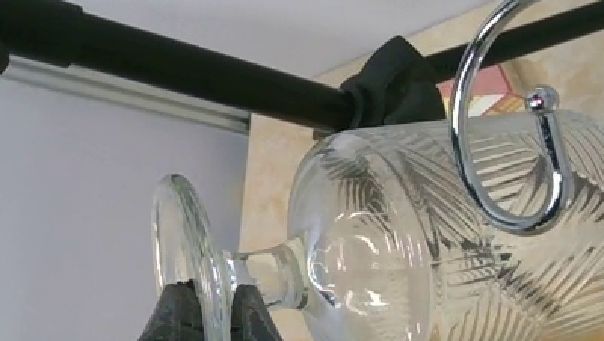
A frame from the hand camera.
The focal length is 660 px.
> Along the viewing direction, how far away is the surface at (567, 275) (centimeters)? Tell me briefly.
Seen from the camera, the surface at (567, 275) lies at a depth of 15.4 cm.
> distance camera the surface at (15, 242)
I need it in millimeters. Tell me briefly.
The surface at (15, 242) lies at roughly 789 mm from the camera.
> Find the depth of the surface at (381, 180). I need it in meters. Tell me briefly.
The surface at (381, 180) appears at a camera distance of 0.150 m.
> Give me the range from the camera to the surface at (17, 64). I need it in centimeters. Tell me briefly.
The camera is separated from the surface at (17, 64) by 80.8 cm.
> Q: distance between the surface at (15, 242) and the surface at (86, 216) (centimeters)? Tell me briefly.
The Euclidean distance from the surface at (15, 242) to the surface at (86, 216) measures 9.7 cm.
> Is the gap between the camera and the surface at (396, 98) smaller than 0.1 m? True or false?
False
